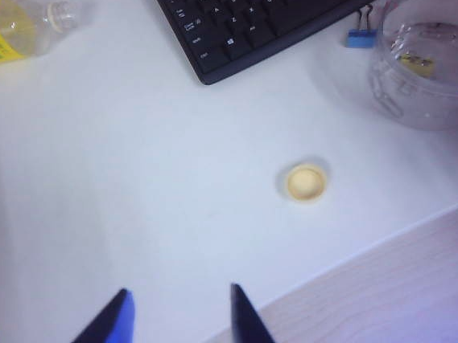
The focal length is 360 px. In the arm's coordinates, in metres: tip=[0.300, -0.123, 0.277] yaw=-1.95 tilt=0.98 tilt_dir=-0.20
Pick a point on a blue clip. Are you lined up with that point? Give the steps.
Blue clip: pixel (360, 38)
Spot straight below the gripper: (281, 322)
Gap right in the picture ≈ 0.091 m
Gap up in the picture ≈ 0.233 m
Picture right, in the arm's axes = (cos(yaw), sin(yaw)) = (cos(-1.95), sin(-1.95)) = (-0.370, -0.929)
Picture up, in the arm's axes = (-sin(yaw), cos(yaw)) = (0.929, -0.370)
Move = gap right * picture right + gap up * picture up = 0.091 * (-0.370, -0.929) + 0.233 * (0.929, -0.370) = (0.183, -0.171) m
Target = tip + move = (0.300, -0.123) + (0.183, -0.171) = (0.483, -0.294) m
Length of the move = sqrt(0.183^2 + (-0.171)^2) = 0.250 m
Lined up (within 0.02 m)? 0.250 >= 0.02, so no
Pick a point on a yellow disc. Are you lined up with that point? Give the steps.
Yellow disc: pixel (306, 181)
Spot straight below the gripper: (281, 322)
Gap right in the picture ≈ 0.033 m
Gap up in the picture ≈ 0.105 m
Picture right, in the arm's axes = (cos(yaw), sin(yaw)) = (cos(-1.95), sin(-1.95)) = (-0.370, -0.929)
Picture up, in the arm's axes = (-sin(yaw), cos(yaw)) = (0.929, -0.370)
Move = gap right * picture right + gap up * picture up = 0.033 * (-0.370, -0.929) + 0.105 * (0.929, -0.370) = (0.085, -0.070) m
Target = tip + move = (0.300, -0.123) + (0.085, -0.070) = (0.385, -0.193) m
Length of the move = sqrt(0.085^2 + (-0.070)^2) = 0.110 m
Lined up (within 0.02 m)? 0.110 >= 0.02, so no
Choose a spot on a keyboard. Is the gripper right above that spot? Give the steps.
Keyboard: pixel (235, 11)
Spot straight below the gripper: (281, 322)
Gap right in the picture ≈ -0.020 m
Gap up in the picture ≈ 0.271 m
Picture right, in the arm's axes = (cos(yaw), sin(yaw)) = (cos(-1.95), sin(-1.95)) = (-0.370, -0.929)
Picture up, in the arm's axes = (-sin(yaw), cos(yaw)) = (0.929, -0.370)
Move = gap right * picture right + gap up * picture up = -0.020 * (-0.370, -0.929) + 0.271 * (0.929, -0.370) = (0.259, -0.082) m
Target = tip + move = (0.300, -0.123) + (0.259, -0.082) = (0.559, -0.205) m
Length of the move = sqrt(0.259^2 + (-0.082)^2) = 0.272 m
Lined up (within 0.02 m)? 0.272 >= 0.02, so no
